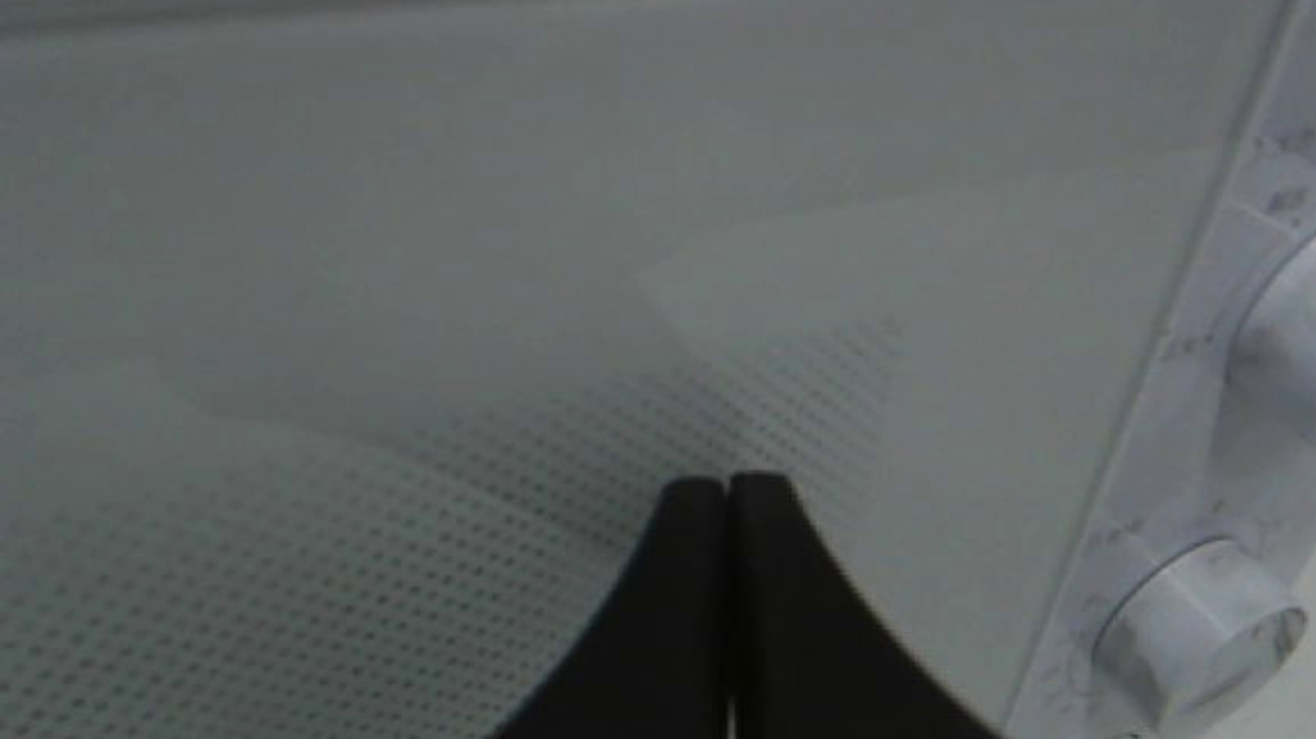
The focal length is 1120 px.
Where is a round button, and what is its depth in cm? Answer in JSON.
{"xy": [1214, 623], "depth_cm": 20.1}
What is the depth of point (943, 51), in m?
0.111
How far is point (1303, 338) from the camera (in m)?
0.165
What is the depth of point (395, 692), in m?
0.122
